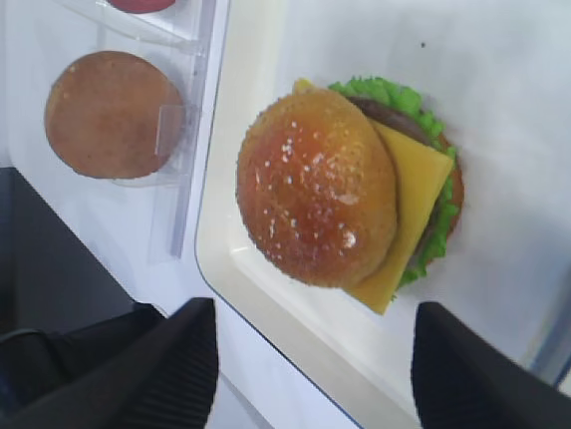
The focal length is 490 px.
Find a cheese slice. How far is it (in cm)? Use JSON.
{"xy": [424, 169], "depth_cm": 19.7}
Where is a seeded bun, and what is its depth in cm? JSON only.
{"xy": [317, 177], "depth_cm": 19.8}
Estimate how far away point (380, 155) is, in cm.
19.7
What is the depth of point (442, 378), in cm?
9.8
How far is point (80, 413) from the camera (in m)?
0.07
